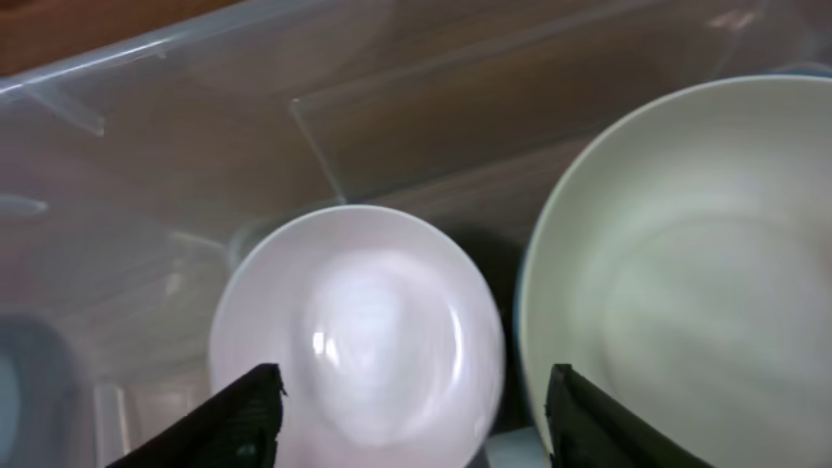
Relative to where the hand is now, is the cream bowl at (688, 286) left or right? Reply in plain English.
In this image, the cream bowl at (688, 286) sits on the gripper's right.
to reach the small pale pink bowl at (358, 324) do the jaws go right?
Nope
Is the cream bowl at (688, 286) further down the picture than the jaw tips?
Nope.
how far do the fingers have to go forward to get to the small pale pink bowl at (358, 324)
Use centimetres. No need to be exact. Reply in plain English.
The approach depth from the fingertips to the small pale pink bowl at (358, 324) is about 10 cm.
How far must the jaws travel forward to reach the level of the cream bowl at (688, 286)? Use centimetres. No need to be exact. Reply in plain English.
Looking down the gripper's axis, the fingertips are behind the cream bowl at (688, 286) by 8 cm.
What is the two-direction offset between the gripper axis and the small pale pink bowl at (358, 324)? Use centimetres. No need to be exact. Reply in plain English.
The sideways and vertical offset from the gripper's axis to the small pale pink bowl at (358, 324) is 3 cm left and 6 cm down.
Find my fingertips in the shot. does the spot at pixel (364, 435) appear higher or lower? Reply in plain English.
The spot at pixel (364, 435) is lower in the shot.
